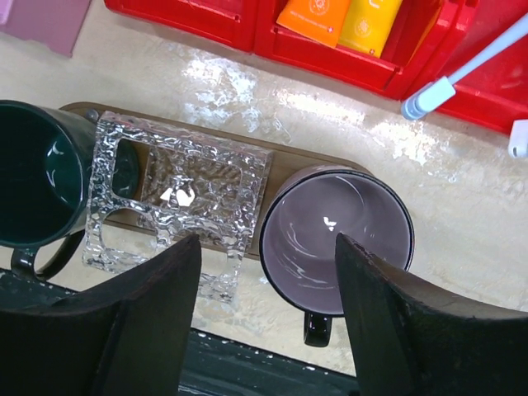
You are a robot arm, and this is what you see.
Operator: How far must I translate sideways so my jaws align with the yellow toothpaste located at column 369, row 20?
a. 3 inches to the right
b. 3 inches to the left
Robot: a. 3 inches to the right
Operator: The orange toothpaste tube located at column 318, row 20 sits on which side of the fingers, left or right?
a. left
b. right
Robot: b. right
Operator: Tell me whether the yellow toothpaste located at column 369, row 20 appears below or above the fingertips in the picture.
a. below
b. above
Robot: b. above
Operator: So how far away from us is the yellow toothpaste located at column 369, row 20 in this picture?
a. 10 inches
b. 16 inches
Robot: a. 10 inches
